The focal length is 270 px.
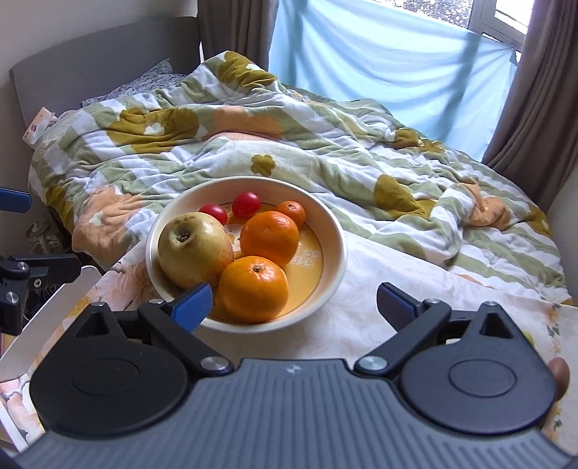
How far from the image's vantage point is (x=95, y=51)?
71.0cm

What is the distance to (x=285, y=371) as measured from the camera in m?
0.055

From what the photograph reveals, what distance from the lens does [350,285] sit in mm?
261

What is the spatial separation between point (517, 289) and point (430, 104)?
3.436 feet

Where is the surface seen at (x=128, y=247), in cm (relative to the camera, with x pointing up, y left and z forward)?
(-5.5, 34.8, 49.8)

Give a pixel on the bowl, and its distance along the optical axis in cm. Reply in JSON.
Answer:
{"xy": [333, 231], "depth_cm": 27.4}

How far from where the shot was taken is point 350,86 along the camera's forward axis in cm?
126.9

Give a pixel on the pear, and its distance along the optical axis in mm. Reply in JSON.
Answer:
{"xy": [195, 248], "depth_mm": 200}

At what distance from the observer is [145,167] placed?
2.176ft

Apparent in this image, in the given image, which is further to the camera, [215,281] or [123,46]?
[123,46]

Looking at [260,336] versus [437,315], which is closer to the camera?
[437,315]

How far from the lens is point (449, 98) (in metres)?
1.075

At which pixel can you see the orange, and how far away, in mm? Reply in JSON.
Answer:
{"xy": [253, 288], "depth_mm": 193}

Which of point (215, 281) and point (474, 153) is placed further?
point (474, 153)

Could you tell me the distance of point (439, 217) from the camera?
22.00 inches

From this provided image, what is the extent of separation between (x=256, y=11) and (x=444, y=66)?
957 mm

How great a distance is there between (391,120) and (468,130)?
51.2 centimetres

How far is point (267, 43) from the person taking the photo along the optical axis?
45.52 inches

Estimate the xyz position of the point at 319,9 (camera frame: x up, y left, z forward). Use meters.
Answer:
(1.090, -0.140, 1.058)

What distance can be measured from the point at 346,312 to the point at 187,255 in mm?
150
